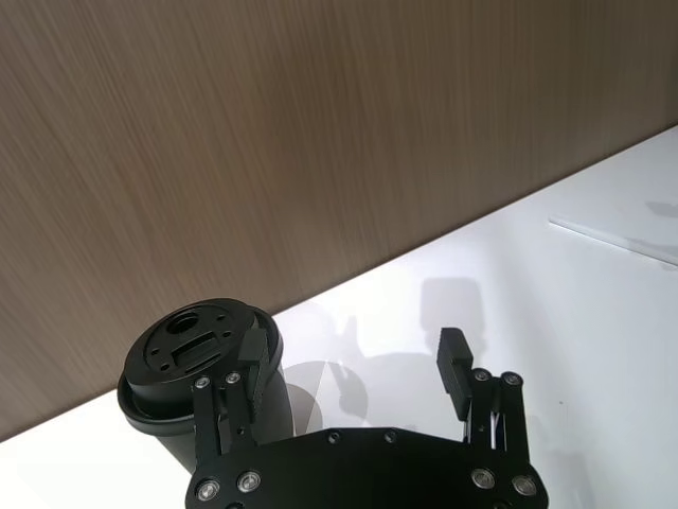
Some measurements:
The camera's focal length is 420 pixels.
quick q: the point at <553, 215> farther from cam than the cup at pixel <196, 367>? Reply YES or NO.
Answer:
YES
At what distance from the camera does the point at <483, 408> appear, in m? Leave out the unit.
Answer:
0.141
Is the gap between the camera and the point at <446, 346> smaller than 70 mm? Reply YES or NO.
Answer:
NO
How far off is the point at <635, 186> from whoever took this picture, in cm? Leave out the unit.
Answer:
48.5
